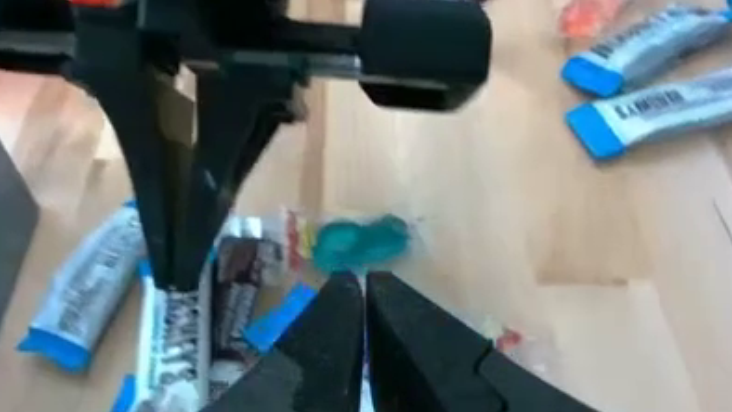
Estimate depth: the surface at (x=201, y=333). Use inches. 9.1 in
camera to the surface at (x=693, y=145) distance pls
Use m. 0.283 m
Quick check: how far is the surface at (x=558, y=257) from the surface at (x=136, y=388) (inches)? 6.9 in
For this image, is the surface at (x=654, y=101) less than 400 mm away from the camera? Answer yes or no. Yes
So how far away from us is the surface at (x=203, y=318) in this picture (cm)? 23.4 cm
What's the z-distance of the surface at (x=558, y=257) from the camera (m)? 0.255 m
